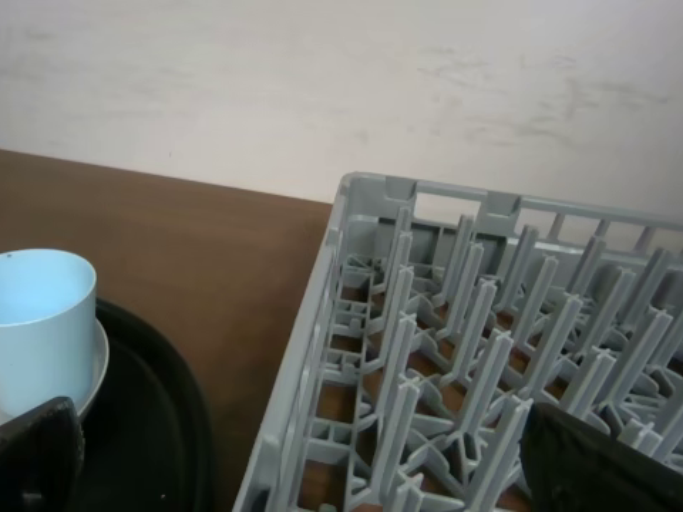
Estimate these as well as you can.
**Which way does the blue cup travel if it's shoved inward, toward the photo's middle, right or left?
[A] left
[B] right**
[B] right

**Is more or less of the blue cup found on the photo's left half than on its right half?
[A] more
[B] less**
[A] more

